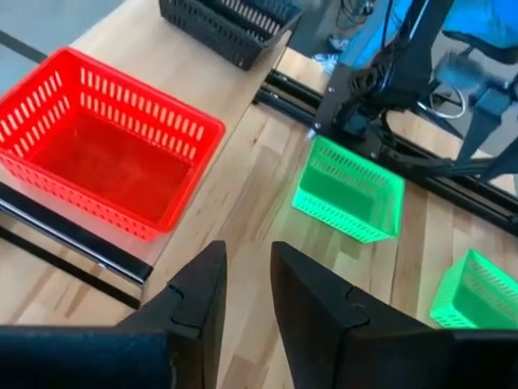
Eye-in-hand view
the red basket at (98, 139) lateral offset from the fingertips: Left: 13 centimeters
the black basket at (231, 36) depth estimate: 39 centimeters
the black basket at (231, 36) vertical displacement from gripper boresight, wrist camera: Up: 9 centimeters
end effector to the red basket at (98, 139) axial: 23 centimeters
